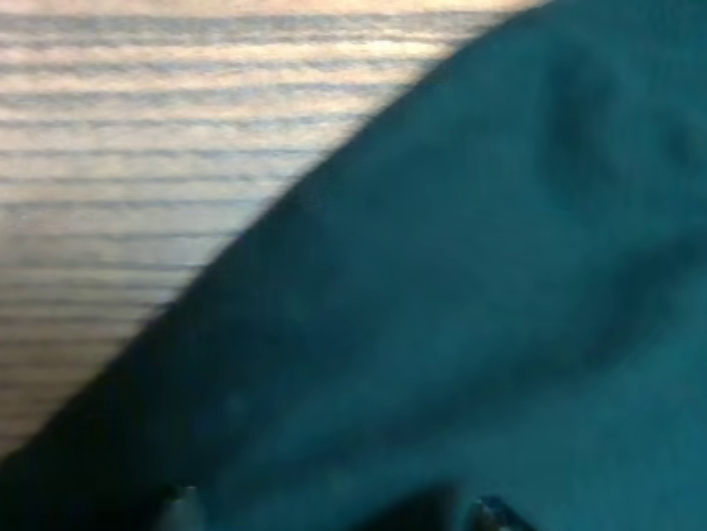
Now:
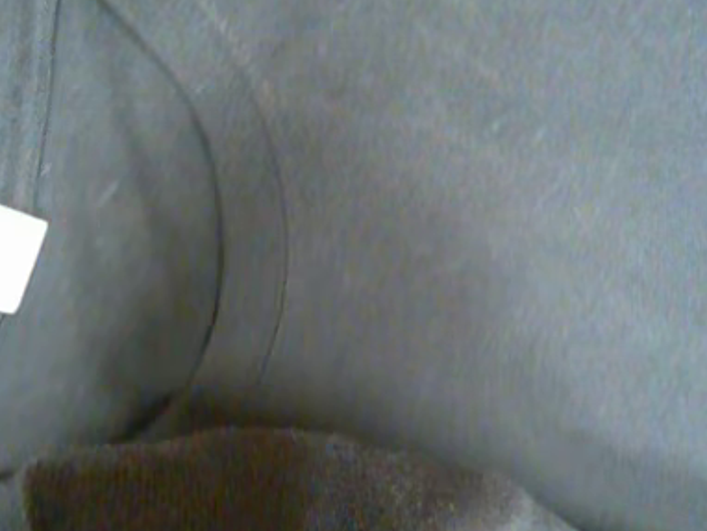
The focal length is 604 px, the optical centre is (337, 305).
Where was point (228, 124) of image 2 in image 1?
out of view
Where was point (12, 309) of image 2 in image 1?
out of view
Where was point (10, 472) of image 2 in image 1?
out of view
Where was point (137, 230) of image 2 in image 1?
out of view
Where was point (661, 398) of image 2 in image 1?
out of view
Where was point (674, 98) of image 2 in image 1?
out of view
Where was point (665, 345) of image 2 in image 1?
out of view
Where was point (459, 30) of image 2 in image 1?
out of view
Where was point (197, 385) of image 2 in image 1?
out of view
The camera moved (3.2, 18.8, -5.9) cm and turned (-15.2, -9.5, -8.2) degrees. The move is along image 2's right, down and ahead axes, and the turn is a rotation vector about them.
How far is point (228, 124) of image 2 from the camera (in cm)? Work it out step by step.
Same point in image 1: out of view, so can't triangulate
Depth by eye ~ 18.2 cm
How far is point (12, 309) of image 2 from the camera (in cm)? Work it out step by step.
Same point in image 1: out of view, so can't triangulate
Depth by eye ~ 18.1 cm
